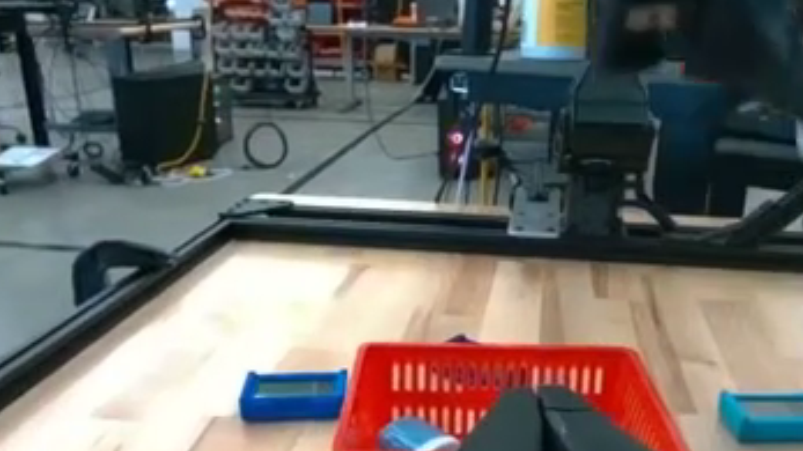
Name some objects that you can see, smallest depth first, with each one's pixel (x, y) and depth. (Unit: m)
- blue rectangular frame: [251, 408]; 0.441 m
- black box: [167, 114]; 4.272 m

